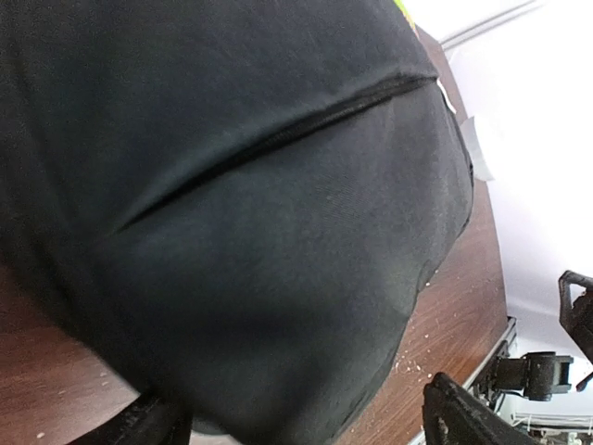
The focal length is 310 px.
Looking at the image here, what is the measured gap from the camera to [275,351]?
9.4 cm

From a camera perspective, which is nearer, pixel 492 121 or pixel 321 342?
pixel 321 342

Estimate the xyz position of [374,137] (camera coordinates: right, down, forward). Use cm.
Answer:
(3.0, -4.0, 12.5)

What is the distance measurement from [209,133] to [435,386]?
102 mm

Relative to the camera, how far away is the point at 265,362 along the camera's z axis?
0.298 feet

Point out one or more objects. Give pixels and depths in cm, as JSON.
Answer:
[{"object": "bag", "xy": [240, 185], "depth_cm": 8.8}]

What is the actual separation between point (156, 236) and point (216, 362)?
3.9cm

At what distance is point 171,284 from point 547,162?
0.762m

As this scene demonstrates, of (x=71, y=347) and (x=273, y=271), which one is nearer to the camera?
(x=273, y=271)

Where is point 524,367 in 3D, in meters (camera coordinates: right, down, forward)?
(0.388, 0.238, 0.419)

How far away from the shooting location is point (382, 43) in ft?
0.415

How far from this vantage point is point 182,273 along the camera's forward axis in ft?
0.255

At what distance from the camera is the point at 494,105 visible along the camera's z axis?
62.2 cm

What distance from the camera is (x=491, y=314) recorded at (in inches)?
19.97

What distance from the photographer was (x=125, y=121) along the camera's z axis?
0.230ft

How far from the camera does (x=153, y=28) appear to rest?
70mm

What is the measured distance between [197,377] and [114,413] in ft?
0.384

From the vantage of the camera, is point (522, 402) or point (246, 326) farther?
point (522, 402)
